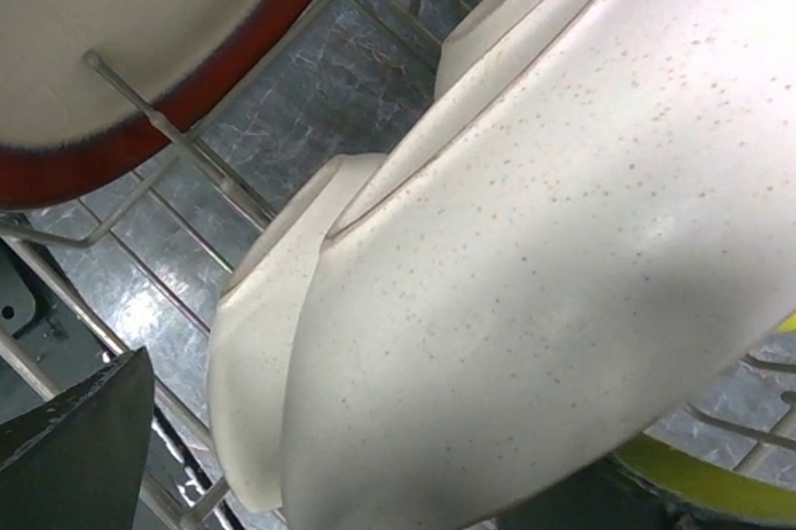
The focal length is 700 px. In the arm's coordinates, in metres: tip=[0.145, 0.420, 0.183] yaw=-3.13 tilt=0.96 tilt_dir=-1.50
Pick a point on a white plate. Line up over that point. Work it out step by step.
White plate: at (764, 87)
Going straight down, the gripper lands at: (345, 348)
Error right in the picture ≈ 0.055 m
Error up in the picture ≈ 0.032 m
Picture right, in the arm's axes = (cos(yaw), sin(yaw)) = (cos(-3.13), sin(-3.13)) = (-1.000, -0.012)
Picture up, in the arm's axes = (-sin(yaw), cos(yaw)) = (0.012, -1.000)
Move = error right × picture right + error up × picture up = 0.055 × (-1.000, -0.012) + 0.032 × (0.012, -1.000) = (-0.055, -0.033) m
Goal = tip + move = (0.145, 0.420) + (-0.055, -0.033) = (0.090, 0.387) m
Distance to move = √((-0.055)² + (-0.033)²) = 0.064 m
Already lined up (within 0.02 m)? 0.064 ≥ 0.02, so no
